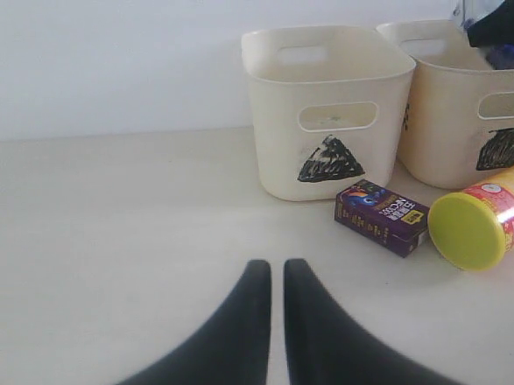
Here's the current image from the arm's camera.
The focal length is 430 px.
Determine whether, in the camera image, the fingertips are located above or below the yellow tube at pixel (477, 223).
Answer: Below.
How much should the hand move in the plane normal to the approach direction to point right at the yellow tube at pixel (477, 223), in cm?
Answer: Right: 15.6 cm, then down: 7.3 cm.
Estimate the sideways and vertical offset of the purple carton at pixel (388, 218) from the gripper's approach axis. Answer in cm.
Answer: Right: 10.0 cm, then down: 9.2 cm.
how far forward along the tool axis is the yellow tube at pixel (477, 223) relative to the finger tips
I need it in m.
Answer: Approx. 0.211 m.
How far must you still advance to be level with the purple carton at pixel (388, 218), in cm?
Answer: Approx. 26.4 cm.
